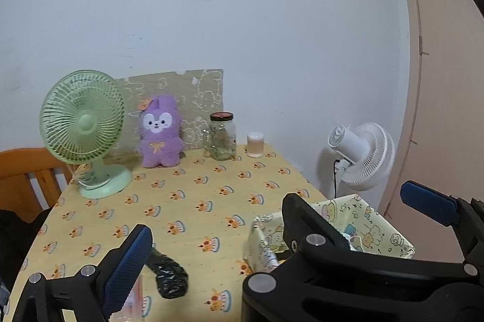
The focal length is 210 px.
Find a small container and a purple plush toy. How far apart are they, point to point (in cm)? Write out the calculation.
Small container: pixel (220, 138), depth ≈ 64.2 cm
Purple plush toy: pixel (160, 147), depth ≈ 60.2 cm
Gap across the image ≈ 17.8 cm
Depth gap = 64.2 - 60.2 = 4.0 cm
Distance = √(gap across the image² + depth gap²) = √(17.8² + 4.0²) = 18.2 cm
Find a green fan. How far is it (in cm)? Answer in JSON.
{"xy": [82, 111], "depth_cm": 35.4}
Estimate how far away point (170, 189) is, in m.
0.521
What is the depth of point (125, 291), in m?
0.076
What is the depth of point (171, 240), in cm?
37.0
